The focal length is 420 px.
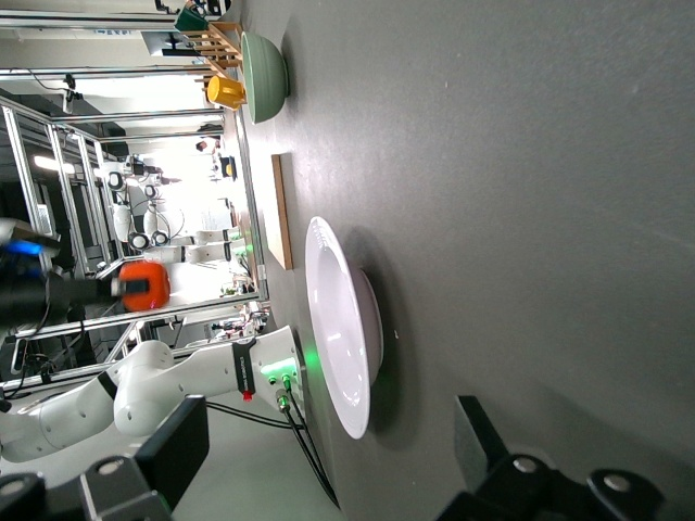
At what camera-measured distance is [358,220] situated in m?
0.402

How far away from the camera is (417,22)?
241mm

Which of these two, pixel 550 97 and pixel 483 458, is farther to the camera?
pixel 550 97

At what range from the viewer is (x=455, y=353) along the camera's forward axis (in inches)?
10.14

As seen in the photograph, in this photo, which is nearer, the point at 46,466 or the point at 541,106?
the point at 541,106

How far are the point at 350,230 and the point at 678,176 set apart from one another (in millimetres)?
332

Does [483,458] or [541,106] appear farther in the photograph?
[541,106]

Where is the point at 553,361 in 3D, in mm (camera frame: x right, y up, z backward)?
(85, -42, -175)

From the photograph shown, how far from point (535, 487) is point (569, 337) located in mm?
85

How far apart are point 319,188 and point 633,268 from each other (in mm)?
437

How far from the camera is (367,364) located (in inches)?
12.97

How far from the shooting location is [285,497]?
0.826 m

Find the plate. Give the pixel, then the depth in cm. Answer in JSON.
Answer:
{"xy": [345, 326], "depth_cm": 46.5}

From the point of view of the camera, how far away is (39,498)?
0.319 feet

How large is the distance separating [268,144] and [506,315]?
84.8cm

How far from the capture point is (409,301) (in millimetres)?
313

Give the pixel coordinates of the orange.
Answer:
(160, 286)

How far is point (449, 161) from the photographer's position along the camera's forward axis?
0.232 metres

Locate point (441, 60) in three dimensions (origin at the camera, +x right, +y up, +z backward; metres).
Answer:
(0.048, 0.108, -0.223)
